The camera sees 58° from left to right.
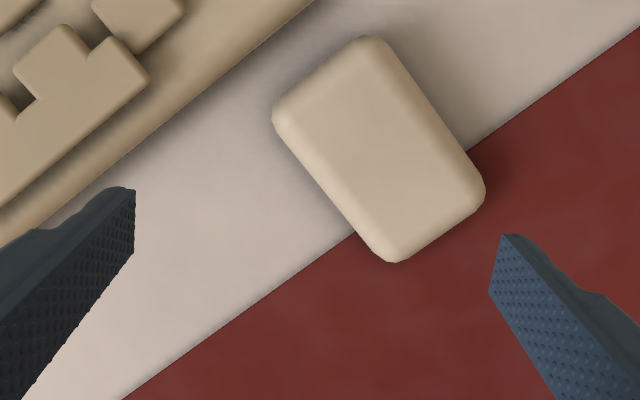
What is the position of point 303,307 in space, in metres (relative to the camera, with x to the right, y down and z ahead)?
(-0.010, 0.062, 0.336)

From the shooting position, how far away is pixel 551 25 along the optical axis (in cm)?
29.5

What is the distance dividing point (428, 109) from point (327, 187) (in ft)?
0.207

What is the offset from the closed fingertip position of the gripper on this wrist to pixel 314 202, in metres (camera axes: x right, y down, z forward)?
(-0.002, -0.014, 0.113)

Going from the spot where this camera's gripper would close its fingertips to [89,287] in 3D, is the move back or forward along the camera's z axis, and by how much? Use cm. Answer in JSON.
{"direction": "back", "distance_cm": 4.4}

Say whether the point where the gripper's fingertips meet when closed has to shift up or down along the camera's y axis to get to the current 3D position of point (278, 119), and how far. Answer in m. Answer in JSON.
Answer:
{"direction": "up", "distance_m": 0.054}

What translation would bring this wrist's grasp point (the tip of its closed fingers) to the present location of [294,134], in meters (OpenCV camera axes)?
(-0.012, -0.047, 0.075)

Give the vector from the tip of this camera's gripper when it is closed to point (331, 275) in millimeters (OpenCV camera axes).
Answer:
(7, 28, 122)

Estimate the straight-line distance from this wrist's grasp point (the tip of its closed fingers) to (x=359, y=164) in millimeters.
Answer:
87

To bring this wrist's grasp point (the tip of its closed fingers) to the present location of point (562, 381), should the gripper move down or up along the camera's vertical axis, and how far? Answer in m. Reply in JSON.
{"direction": "down", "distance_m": 0.032}

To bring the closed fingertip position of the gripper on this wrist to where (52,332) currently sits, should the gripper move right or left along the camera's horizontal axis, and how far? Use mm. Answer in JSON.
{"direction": "left", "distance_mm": 64}

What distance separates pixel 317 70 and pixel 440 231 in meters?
0.103

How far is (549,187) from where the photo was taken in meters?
0.316

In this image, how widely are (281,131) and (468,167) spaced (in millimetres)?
96

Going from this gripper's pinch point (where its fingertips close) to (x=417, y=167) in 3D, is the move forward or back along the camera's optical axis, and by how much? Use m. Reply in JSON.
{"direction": "forward", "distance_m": 0.079}

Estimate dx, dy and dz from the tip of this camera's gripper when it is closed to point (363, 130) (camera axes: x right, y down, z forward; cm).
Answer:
(2.2, -4.9, 7.3)

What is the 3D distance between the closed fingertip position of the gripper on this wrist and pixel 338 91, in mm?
95

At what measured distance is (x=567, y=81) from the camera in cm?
30.0

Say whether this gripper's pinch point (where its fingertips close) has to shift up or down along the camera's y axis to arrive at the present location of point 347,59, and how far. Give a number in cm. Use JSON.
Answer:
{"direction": "up", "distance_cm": 8.1}

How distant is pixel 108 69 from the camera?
25.6 cm
